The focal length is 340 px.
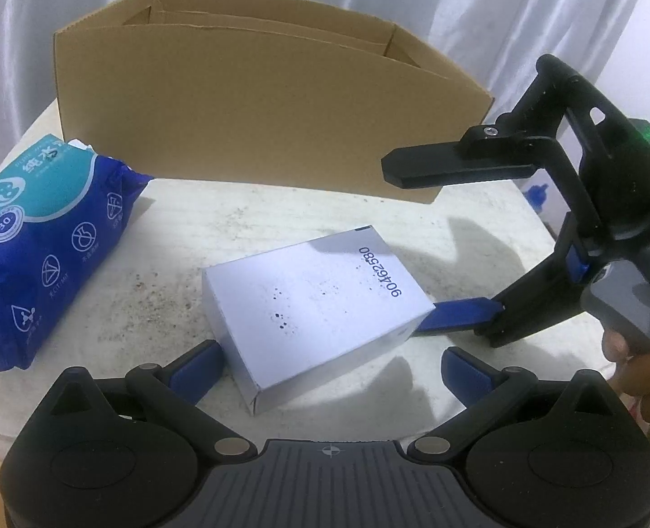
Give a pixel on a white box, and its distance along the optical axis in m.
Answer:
[313,310], 0.130 m

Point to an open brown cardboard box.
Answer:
(259, 116)

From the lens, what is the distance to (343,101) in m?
0.188

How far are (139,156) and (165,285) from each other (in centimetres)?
9.9

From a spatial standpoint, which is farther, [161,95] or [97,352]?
[161,95]

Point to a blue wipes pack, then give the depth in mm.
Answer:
(42, 252), 103 mm

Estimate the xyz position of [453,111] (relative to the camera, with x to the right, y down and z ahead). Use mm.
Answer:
(87, -104, 201)

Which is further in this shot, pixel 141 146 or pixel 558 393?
pixel 141 146

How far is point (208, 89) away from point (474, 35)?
451 mm

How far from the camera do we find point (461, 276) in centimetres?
22.5

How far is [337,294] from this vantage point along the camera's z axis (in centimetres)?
13.7

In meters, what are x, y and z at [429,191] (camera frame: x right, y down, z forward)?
(0.083, -0.058, 0.255)

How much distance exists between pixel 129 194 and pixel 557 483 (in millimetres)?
199

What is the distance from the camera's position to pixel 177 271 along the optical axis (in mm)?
162

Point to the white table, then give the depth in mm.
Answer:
(159, 306), 148 mm

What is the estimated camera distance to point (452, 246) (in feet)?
0.797

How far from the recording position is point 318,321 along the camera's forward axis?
0.419ft

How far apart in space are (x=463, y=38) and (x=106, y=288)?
539mm

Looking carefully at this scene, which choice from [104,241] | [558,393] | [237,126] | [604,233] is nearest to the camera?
[558,393]

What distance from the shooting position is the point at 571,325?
9.16 inches

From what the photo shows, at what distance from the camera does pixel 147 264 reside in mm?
159
